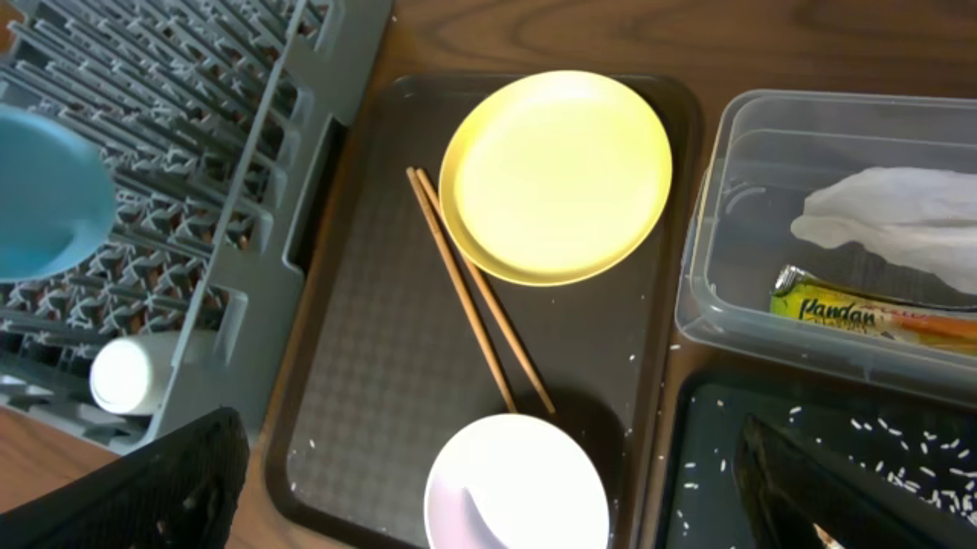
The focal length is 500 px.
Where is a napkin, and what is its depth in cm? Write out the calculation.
Location: (901, 221)
Endpoints: (884, 257), (913, 168)
Size in pixels = √((913 − 884)² + (257 − 168)²) = 94 px
Real size ≈ 5.6 cm
Depth = focal length × real size / size in pixels = 500 × 5.6 / 94 = 29.8 cm
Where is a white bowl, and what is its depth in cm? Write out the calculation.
Location: (519, 488)
Endpoints: (428, 481), (600, 481)
Size in pixels = 600 − 428 = 172 px
Real size ≈ 11.3 cm
Depth = focal length × real size / size in pixels = 500 × 11.3 / 172 = 32.8 cm
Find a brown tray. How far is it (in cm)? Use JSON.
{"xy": [367, 351], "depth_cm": 42.3}
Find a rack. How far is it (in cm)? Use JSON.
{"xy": [200, 138], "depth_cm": 51.9}
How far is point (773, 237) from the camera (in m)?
0.347
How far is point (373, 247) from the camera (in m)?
0.447
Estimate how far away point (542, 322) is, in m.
0.383
